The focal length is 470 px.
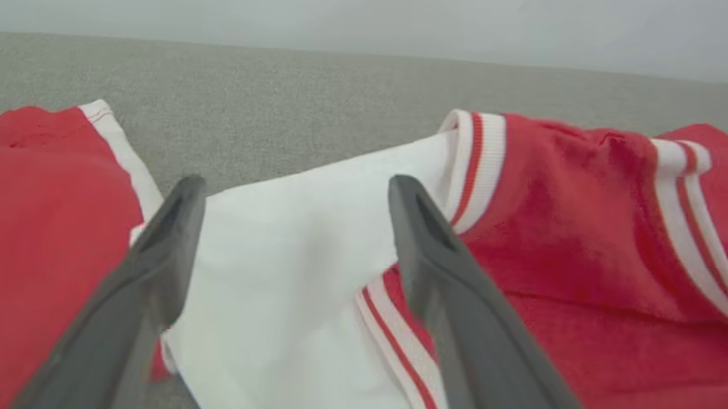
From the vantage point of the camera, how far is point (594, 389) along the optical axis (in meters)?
0.19

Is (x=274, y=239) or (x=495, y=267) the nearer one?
(x=274, y=239)

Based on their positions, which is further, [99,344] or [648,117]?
[648,117]

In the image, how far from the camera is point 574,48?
588 mm

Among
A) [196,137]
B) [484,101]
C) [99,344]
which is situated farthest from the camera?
[484,101]

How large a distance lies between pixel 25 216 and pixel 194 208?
10.8cm

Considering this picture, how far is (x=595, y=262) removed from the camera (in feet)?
0.61

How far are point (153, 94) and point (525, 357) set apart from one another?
269mm

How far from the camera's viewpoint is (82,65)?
0.29 meters

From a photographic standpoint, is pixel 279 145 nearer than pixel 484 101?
Yes

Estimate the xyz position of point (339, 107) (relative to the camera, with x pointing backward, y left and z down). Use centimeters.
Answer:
(-29.5, 1.6, -6.2)

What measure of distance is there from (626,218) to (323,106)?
17.7 centimetres

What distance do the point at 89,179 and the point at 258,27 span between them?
0.36 metres

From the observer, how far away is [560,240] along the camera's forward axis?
0.577 ft

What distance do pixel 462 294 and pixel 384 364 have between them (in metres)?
0.10

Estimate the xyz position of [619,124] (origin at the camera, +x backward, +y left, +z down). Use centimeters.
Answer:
(-34.6, -17.7, -5.7)

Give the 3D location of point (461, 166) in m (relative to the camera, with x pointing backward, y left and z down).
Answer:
(-0.147, -0.029, -0.012)

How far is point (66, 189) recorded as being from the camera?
16.6cm

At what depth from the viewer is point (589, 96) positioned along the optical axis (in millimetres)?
377

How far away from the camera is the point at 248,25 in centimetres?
48.1

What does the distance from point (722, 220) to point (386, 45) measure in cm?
37.2

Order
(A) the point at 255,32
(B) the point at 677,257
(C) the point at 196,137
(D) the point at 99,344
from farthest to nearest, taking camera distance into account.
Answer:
(A) the point at 255,32 > (C) the point at 196,137 > (B) the point at 677,257 > (D) the point at 99,344

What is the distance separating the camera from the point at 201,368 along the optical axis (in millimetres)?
155
